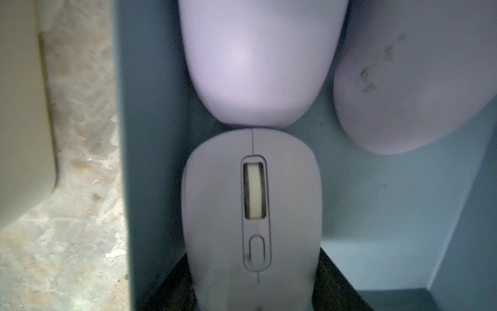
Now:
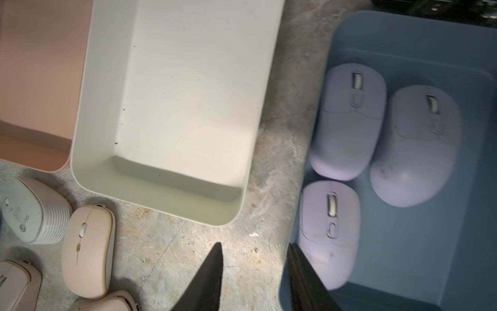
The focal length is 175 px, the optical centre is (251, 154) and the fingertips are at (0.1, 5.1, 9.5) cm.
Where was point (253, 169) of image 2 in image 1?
[68, 114]
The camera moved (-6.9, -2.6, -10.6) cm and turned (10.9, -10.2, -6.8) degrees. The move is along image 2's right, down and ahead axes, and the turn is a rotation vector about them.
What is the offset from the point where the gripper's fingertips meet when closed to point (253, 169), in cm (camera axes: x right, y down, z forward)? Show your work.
In image 1: (68, 114)
Lens distortion: small
With the camera's turn undone = (68, 114) rotated by (-10.9, 10.2, 6.8) degrees = (131, 135)
Disparity in x = 131 - 253 = -122 px
Pixels from centre = 131 - 251 = -120 px
Depth = (focal length * move right - pixels from centre * move ahead) / disparity = (175 * (-6.9) - (-120) * (-10.6)) / (-122) = (-1207.5 - 1272) / (-122) = -2479.5 / (-122) = 20.3 cm
Right of the camera = (x - centre x) * depth / focal length = (253 - 251) * 20.3 / 175 = 0.2 cm
Down from the camera = (y - centre y) * depth / focal length = (169 - 154) * 20.3 / 175 = 1.7 cm
Offset = (right, down, depth) - fingertips = (0.2, 1.7, 20.3) - (0.1, 5.1, 9.5) = (0.1, -3.4, 10.8) cm
Between the fingers? no
